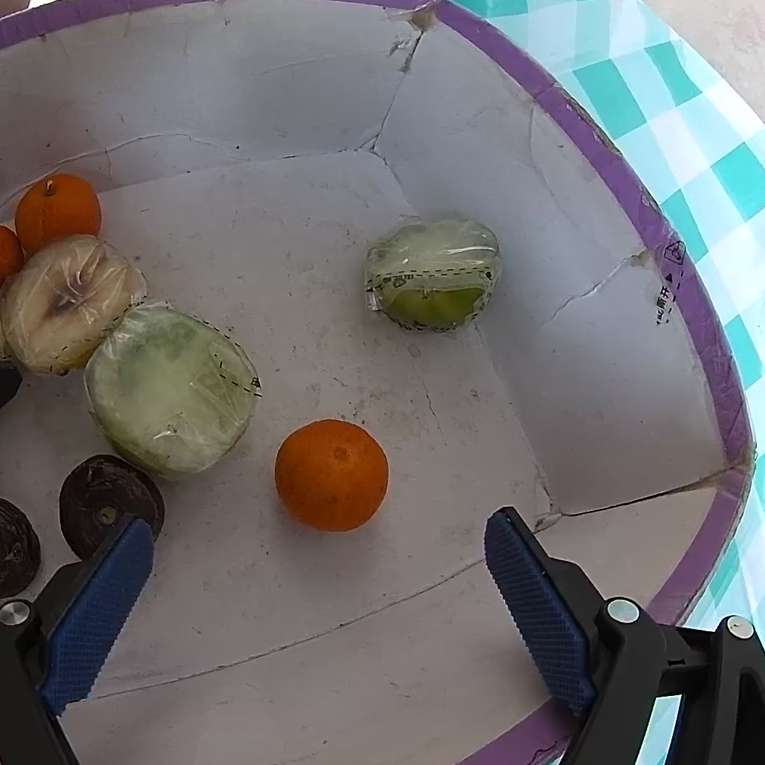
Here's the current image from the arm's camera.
The true width of the lone orange is 4.1 cm.
From the green halves near (173, 398) to the lone orange near (330, 475) it is 6.0 cm.
